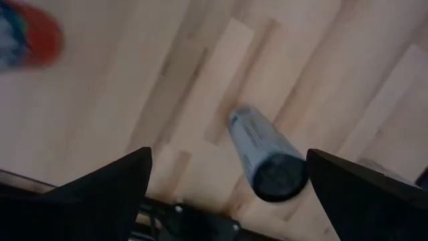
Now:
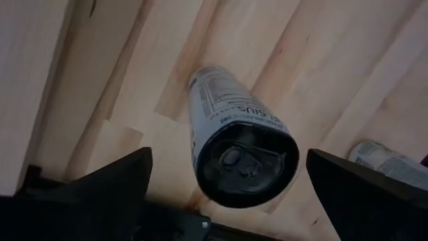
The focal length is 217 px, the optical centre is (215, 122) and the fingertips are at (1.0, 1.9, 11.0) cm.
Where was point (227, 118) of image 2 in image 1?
[270, 150]
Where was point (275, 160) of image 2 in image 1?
[296, 175]
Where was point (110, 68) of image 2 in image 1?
[173, 108]
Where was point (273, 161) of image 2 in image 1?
[295, 175]
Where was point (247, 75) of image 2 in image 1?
[270, 111]
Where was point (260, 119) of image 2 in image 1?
[289, 151]
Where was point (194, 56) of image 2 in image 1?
[233, 98]
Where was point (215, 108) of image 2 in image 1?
[261, 143]
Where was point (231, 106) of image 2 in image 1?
[271, 142]
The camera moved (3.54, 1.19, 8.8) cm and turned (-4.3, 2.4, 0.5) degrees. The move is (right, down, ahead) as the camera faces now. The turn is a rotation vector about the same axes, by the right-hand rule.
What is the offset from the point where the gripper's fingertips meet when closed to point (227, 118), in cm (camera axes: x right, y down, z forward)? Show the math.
Match in image 1: (270, 150)
Lens distortion: small
Without the rotation = (270, 150) rotated by (4.3, -2.4, -0.5) degrees = (260, 133)
Shift in x = 260 - 227 = 33 px
Pixels from centre = 260 - 215 = 45 px
Depth = (focal length · move right - pixels from centre · move ahead) / shift = (217 · 3.54 - 45 · 8.8) / 33 = (768.18 - 396) / 33 = 372.18 / 33 = 11.3 cm
Right of the camera = (x - centre x) · depth / focal length = (227 - 215) · 11.3 / 217 = 0.6 cm
Down from the camera = (y - centre y) · depth / focal length = (118 - 122) · 11.3 / 217 = -0.2 cm
From the fingertips = (right, down, depth) - fingertips = (0.6, -0.2, 11.3) - (1.0, 1.9, 11.0) = (-0.4, -2.1, 0.3) cm
Would the fingertips close on that exact spot? no
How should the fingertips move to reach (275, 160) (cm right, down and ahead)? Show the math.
Match in image 1: (296, 175)
Lens distortion: small, but there's too little parallax to triangulate reliably
Estimated depth ≈ 11.5 cm
Right of the camera = (x - centre x) · depth / focal length = (275 - 215) · 11.5 / 217 = 3.2 cm
Down from the camera = (y - centre y) · depth / focal length = (160 - 122) · 11.5 / 217 = 2.0 cm
From the fingertips = (right, down, depth) - fingertips = (3.2, 2.0, 11.5) - (1.0, 1.9, 11.0) = (2.2, 0.1, 0.5) cm
Would the fingertips close on that exact spot? maybe
